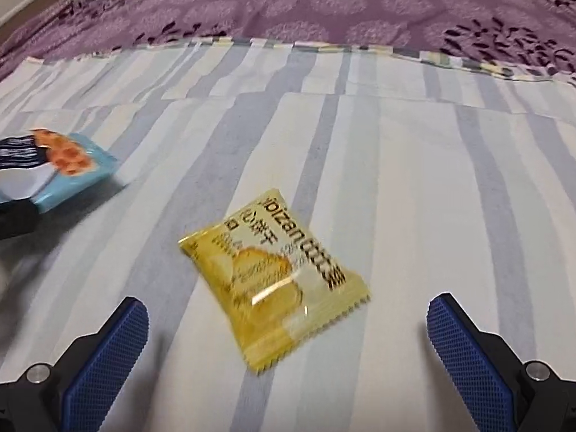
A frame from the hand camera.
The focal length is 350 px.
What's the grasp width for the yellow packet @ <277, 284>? about 4.6 cm
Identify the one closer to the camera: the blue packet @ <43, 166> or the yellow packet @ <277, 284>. the yellow packet
